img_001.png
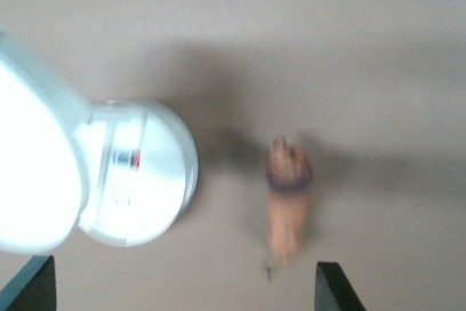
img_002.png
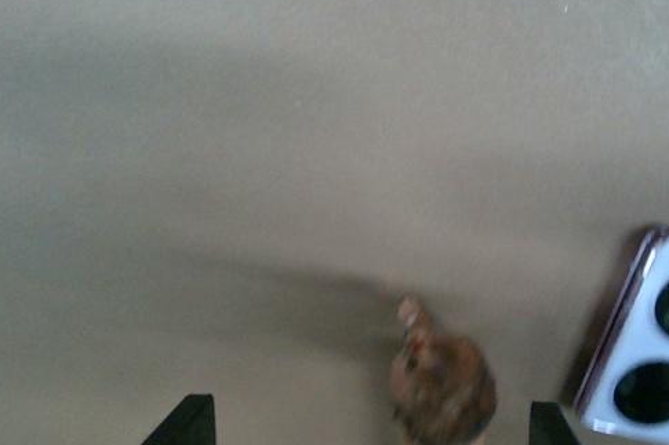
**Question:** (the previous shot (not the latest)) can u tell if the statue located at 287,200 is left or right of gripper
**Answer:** For alignment with the statue located at 287,200, the direction of travel is right.

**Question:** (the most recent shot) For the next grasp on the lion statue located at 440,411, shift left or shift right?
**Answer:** Aligning the TCP with the lion statue located at 440,411 requires a shift to the right.

